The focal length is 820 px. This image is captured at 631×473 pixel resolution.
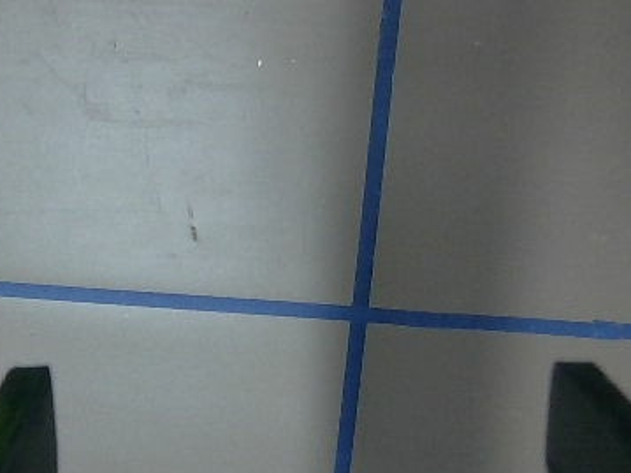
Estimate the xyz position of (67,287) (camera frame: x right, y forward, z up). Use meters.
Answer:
(-0.150, 0.490, -0.031)

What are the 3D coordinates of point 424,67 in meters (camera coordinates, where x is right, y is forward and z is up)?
(0.060, 0.453, 0.093)

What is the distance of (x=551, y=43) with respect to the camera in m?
0.451

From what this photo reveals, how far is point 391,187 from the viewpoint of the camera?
475 millimetres

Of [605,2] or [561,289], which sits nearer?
[605,2]

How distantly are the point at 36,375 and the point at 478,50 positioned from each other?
365 mm

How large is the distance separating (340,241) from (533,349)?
135 millimetres

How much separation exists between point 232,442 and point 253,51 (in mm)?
246

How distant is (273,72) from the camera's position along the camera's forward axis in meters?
0.451

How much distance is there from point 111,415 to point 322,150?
0.216 m

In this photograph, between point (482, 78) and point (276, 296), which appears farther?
point (276, 296)

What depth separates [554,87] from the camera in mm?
459

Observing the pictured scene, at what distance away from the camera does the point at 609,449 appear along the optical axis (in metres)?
0.126

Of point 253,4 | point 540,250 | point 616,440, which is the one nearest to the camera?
point 616,440

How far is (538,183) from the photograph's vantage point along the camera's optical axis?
0.477m

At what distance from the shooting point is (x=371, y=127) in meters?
0.463

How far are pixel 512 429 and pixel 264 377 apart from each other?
15.7 centimetres

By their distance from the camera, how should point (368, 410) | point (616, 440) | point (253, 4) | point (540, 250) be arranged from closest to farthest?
point (616, 440) < point (253, 4) < point (540, 250) < point (368, 410)

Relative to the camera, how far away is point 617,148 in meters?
0.472

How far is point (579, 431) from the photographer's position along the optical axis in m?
0.138

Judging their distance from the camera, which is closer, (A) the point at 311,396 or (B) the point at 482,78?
(B) the point at 482,78

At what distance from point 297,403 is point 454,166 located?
176mm

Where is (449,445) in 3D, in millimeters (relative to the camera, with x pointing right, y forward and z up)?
(82, 533, -130)
